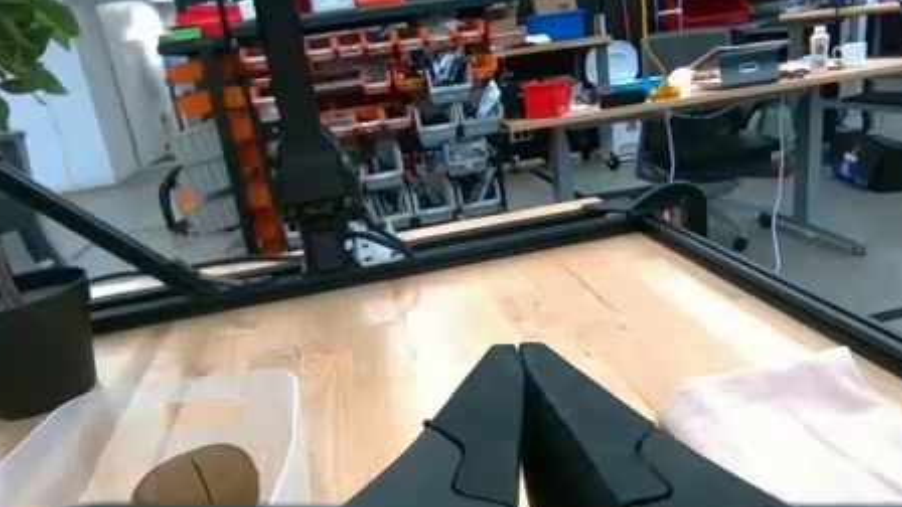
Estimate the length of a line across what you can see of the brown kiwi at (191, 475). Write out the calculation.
Physical size ≈ 5.9 cm
Edges: (145, 475), (258, 475)
Apparent size = 258 - 145 = 113 px
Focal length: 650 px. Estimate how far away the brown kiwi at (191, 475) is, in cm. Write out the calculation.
Depth = focal length × physical size / apparent size = 650 × 5.9 / 113 = 33.9 cm
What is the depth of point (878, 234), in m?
2.807
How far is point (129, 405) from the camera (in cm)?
52.0
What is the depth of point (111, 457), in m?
0.450
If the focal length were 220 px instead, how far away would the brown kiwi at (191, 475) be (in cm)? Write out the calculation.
Depth = focal length × physical size / apparent size = 220 × 5.9 / 113 = 11.5 cm
